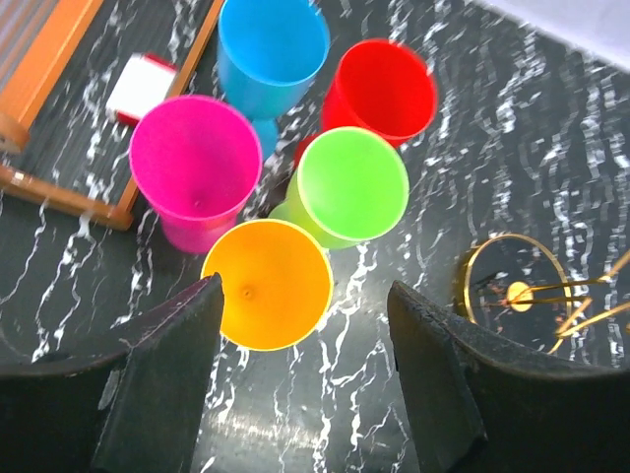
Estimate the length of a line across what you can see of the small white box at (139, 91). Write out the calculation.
True size ≈ 8.0 cm
Edges: (124, 123), (157, 57)
Size in the image = sqrt((157 - 124)^2 + (123 - 57)^2) = 74 px
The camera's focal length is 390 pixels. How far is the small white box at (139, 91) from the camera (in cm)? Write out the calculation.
Distance = focal length * true size / size in the image = 390 * 8.0 / 74 = 42.2 cm
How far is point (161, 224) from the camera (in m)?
0.39
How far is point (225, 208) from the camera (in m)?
0.33
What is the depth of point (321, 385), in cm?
40.1
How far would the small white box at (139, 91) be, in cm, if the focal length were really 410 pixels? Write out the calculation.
Distance = focal length * true size / size in the image = 410 * 8.0 / 74 = 44.3 cm
